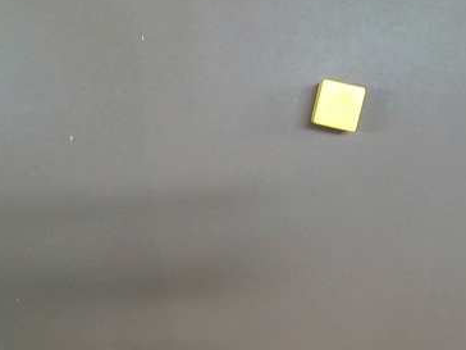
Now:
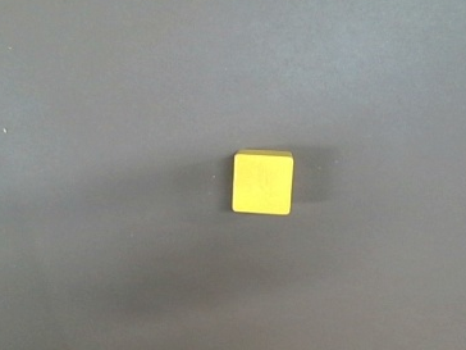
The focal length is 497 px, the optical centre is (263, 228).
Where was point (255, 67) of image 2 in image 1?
[344, 20]
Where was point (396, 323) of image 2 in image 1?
[415, 238]
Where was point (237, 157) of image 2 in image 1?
[324, 81]
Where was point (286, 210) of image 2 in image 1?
[352, 128]
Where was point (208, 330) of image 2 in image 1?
[269, 222]
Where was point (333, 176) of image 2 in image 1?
[387, 113]
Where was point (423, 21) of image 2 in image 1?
out of view
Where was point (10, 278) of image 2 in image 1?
[120, 157]
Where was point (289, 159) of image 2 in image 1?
[363, 90]
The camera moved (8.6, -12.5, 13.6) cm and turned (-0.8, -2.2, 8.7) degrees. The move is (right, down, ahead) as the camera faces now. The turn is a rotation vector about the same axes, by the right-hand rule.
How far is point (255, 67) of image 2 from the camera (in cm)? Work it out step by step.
In image 1: (344, 20)
Lens distortion: small
Corrected for the turn = (344, 20) rotated by (0.8, 2.2, -8.7) degrees = (331, -1)
Shift in x = 331 − 255 = 76 px
Pixels from centre = 331 − 263 = 68 px
Depth = (focal length × move right − pixels from centre × move ahead) / shift = (497 × 8.6 − 68 × 13.6) / 76 = (4274.2 − 924.8) / 76 = 3349.4 / 76 = 44.1 cm
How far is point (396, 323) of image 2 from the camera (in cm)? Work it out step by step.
In image 1: (415, 238)
Lens distortion: small
Corrected for the turn = (415, 238) rotated by (0.8, 2.2, -8.7) degrees = (435, 206)
Shift in y = 206 − 323 = -117 px
Pixels from centre = 206 − 228 = -22 px
Depth = (focal length × move down − pixels from centre × move ahead) / shift = (497 × (-12.5) − (-22) × 13.6) / (-117) = (-6212.5 − (-299.2)) / (-117) = -5913.3 / (-117) = 50.5 cm
